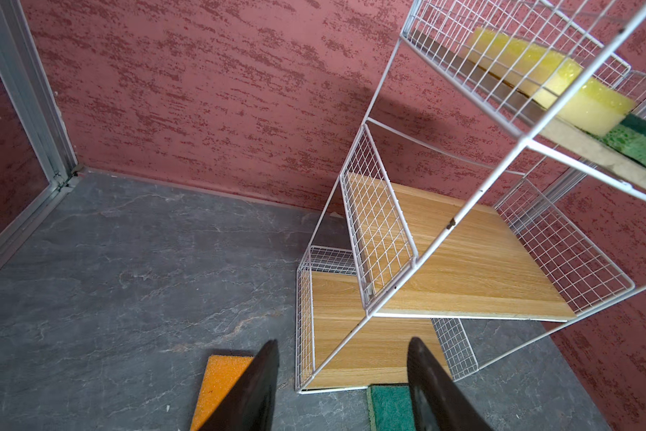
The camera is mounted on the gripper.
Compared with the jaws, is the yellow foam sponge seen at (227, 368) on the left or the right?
left
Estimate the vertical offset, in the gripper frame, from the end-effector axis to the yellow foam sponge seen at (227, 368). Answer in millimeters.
down 237 millimetres
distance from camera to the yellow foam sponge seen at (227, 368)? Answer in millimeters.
around 330 millimetres
